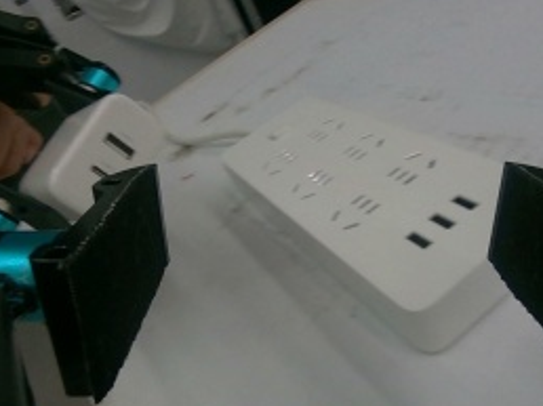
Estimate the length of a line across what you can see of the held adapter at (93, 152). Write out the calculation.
Physical size ≈ 5.4 cm
Endpoints: (31, 197), (149, 113)
Size in pixels = √((149 - 31)² + (197 - 113)²) = 145 px
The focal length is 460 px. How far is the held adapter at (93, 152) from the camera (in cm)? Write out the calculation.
Depth = focal length · physical size / size in pixels = 460 · 5.4 / 145 = 17.1 cm
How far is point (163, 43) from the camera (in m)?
1.871
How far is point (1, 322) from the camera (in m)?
0.060
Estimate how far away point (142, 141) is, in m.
0.175
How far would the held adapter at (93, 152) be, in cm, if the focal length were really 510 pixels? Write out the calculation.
Depth = focal length · physical size / size in pixels = 510 · 5.4 / 145 = 19.0 cm
